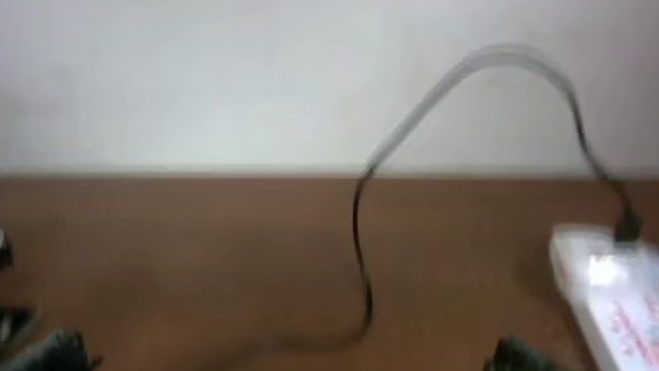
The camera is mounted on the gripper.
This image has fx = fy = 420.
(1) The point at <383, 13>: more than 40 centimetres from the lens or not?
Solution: yep
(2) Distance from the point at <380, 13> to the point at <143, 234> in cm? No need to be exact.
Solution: 41
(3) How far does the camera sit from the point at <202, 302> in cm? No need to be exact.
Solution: 40
